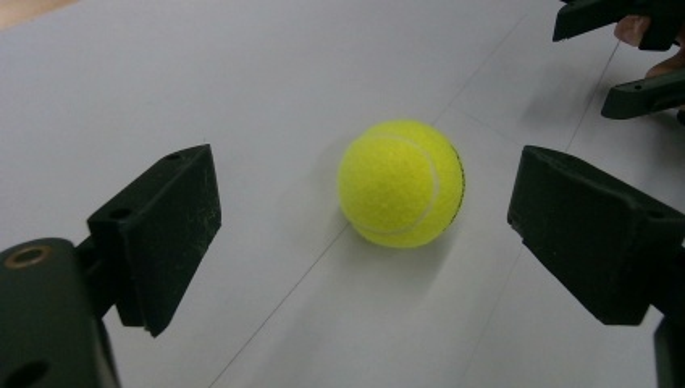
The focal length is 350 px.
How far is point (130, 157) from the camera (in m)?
0.205
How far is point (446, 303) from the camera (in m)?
0.185
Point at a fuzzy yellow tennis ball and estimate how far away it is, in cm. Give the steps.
Location: (401, 172)
Endpoints: (338, 183), (464, 183)
Size in the image = 464 - 338 = 126 px
Actual size: about 6.0 cm
Depth = focal length * actual size / size in the image = 350 * 6.0 / 126 = 16.7 cm
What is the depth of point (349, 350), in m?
0.165
